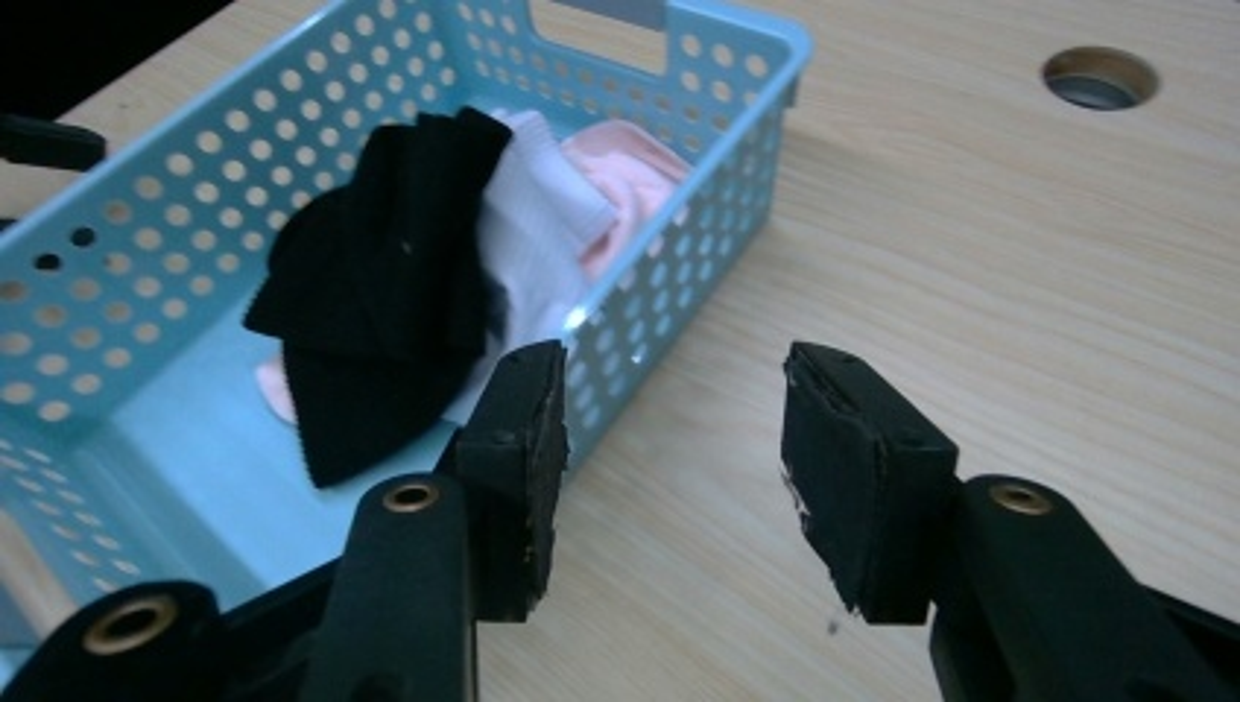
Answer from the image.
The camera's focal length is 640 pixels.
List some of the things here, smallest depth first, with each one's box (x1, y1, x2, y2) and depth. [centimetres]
white sock: [445, 111, 617, 424]; 23.6 cm
pink sock: [254, 354, 295, 424]; 26.7 cm
light blue plastic basket: [0, 0, 810, 605]; 27.2 cm
pink sock: [562, 120, 690, 281]; 29.1 cm

